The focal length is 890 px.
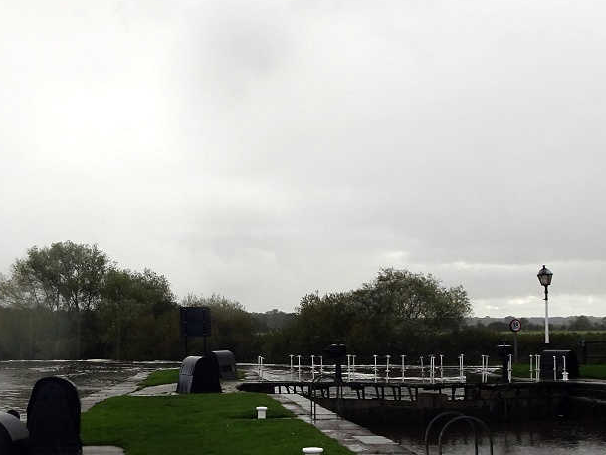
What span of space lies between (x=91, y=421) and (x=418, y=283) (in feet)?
104

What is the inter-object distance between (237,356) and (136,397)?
3128cm

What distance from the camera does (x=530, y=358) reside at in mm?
39926

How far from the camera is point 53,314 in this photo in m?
68.5

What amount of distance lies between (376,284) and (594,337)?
11008 mm

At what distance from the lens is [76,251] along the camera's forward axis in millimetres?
71469

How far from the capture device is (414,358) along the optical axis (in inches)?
1800

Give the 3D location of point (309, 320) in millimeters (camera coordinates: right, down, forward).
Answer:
(300, 5162, 48998)

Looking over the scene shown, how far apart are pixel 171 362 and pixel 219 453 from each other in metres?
43.6

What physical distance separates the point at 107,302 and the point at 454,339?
30.7m

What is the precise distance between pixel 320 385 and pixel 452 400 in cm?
454

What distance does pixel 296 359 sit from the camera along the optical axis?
4183 cm

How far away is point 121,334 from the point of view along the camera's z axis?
2529 inches

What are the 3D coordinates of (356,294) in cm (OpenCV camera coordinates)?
(277, 367, 4826)

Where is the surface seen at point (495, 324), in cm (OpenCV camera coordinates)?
(1164, 609, 5620)

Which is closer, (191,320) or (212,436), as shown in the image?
(212,436)

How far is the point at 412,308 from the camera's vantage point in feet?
157

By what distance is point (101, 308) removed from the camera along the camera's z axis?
222ft

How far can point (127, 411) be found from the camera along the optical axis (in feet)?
68.1
